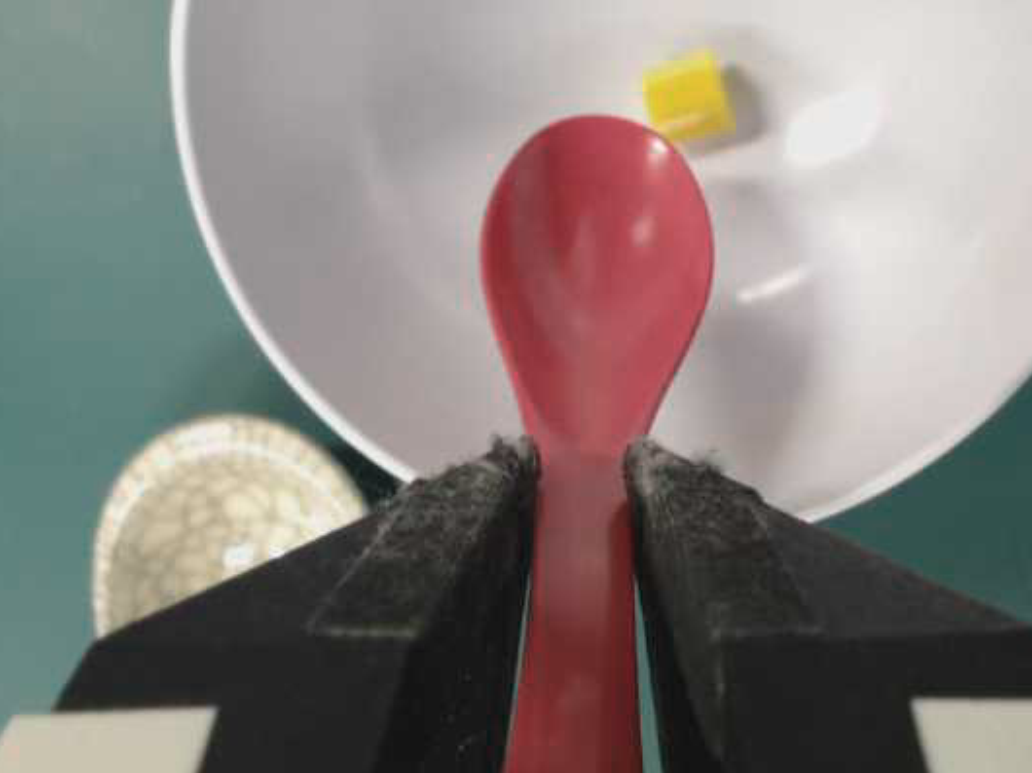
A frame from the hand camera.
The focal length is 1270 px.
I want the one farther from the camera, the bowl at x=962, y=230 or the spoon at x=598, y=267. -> The bowl, it's more distant.
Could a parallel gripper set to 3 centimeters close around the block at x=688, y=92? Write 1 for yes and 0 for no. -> 1
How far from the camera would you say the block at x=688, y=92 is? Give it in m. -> The depth is 0.233 meters.
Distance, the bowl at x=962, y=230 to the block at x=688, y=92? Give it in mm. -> My estimate is 56 millimeters.
